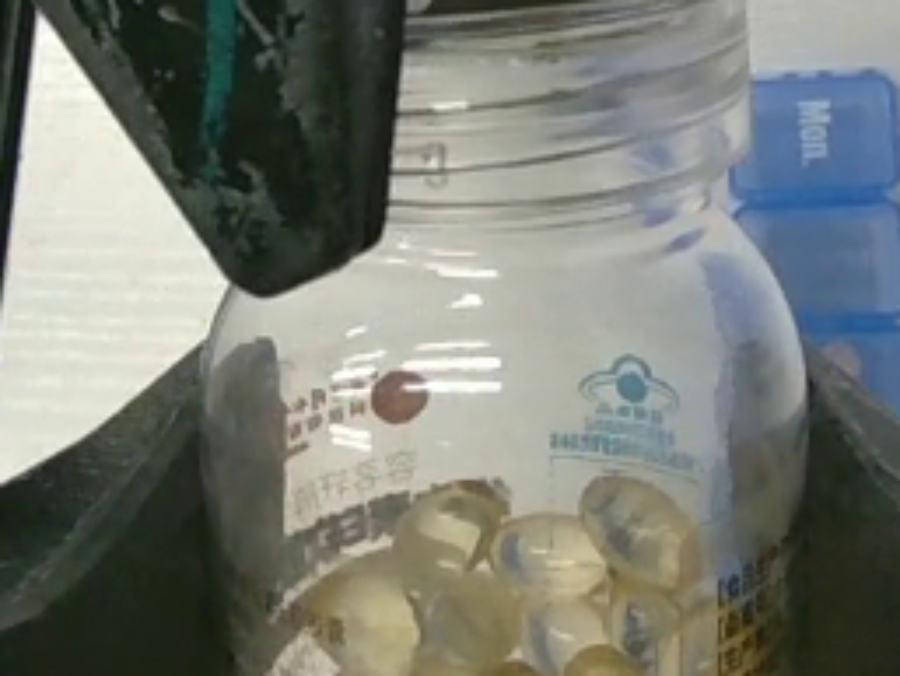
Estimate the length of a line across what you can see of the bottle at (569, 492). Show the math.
Real size ≈ 4.7 cm
Edges: (208, 492), (800, 492)
Size in pixels = 800 - 208 = 592 px
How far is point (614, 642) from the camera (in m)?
0.10
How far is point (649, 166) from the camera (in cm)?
9.8
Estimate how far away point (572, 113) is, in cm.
9.5
